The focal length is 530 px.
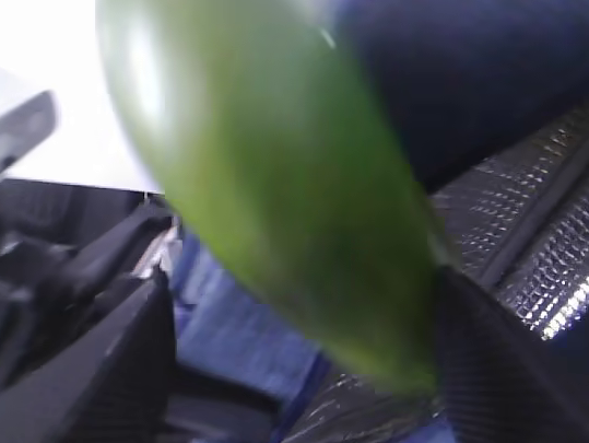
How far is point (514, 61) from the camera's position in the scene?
0.106 m

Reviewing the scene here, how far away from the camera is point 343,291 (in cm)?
11.1

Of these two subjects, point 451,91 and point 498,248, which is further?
point 498,248

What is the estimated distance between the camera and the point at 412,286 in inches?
4.59

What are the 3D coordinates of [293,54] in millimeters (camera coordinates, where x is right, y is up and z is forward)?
(0, 30, 94)

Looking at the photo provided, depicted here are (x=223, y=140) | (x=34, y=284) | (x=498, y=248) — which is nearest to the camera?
(x=223, y=140)

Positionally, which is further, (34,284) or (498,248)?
(498,248)

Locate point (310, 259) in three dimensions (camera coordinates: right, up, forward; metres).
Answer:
(0.003, -0.007, 0.105)

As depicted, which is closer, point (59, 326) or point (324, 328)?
point (324, 328)

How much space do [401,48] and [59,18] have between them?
0.554m

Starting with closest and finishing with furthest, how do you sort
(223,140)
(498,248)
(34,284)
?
(223,140) < (34,284) < (498,248)

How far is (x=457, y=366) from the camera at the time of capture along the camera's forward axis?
105 mm

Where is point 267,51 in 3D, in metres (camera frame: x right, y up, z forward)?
(-0.005, 0.029, 0.092)

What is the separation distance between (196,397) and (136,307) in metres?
0.107

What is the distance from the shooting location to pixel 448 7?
10.3cm

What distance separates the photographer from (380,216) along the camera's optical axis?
10.7 centimetres

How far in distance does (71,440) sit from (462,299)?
0.070 meters

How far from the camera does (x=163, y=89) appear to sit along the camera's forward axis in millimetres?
92

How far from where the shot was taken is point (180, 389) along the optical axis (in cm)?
19.6

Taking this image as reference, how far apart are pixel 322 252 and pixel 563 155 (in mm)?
228

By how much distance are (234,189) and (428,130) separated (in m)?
0.047

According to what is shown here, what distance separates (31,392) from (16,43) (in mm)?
603

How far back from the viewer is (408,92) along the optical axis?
112 mm
